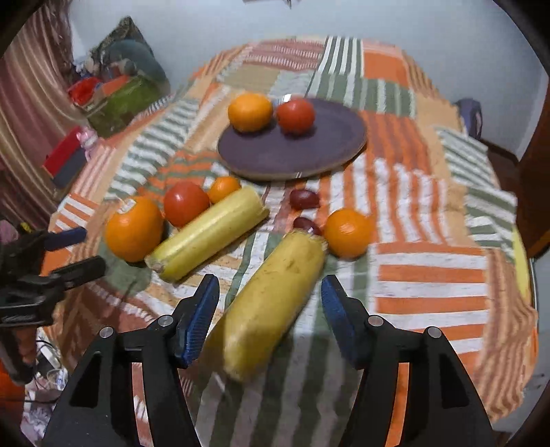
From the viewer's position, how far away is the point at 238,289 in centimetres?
15.4

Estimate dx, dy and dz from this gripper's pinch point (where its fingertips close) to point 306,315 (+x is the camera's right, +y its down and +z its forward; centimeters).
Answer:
(2.4, 2.3, 0.4)

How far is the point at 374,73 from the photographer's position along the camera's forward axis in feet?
1.09

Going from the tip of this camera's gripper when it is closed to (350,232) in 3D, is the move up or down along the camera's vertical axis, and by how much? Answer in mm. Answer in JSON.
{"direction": "up", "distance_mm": 33}

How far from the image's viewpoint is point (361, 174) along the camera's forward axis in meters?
0.20

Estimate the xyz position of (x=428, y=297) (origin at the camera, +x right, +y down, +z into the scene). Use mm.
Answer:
(121, 53, 122)

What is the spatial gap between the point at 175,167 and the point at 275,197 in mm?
155

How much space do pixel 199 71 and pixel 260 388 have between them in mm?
677

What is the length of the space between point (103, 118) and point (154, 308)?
5.265 feet

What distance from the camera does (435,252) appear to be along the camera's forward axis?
0.433 feet

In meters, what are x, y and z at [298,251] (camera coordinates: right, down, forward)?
(0.019, 0.015, 0.134)

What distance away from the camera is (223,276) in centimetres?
16.2

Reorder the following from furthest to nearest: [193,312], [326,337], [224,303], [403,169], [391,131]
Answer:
[391,131] → [403,169] → [224,303] → [326,337] → [193,312]

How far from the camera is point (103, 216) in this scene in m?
0.24

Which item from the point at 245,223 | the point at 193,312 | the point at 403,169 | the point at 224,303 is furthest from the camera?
the point at 403,169

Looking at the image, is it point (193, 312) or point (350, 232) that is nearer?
point (193, 312)

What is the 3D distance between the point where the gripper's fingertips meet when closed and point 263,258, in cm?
4.1

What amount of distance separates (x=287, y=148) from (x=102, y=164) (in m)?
0.35

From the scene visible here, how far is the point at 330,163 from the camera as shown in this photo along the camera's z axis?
201mm

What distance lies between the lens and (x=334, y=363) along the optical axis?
11.0cm

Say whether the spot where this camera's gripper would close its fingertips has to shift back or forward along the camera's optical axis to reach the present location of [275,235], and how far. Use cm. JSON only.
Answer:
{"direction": "forward", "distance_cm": 4.7}

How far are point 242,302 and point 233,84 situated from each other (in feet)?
1.36

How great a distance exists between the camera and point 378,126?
245mm

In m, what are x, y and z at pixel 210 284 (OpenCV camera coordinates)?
(-0.030, 0.029, 0.103)

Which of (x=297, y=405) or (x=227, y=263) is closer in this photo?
(x=297, y=405)

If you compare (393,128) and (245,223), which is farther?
(393,128)

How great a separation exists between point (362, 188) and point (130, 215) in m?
0.22
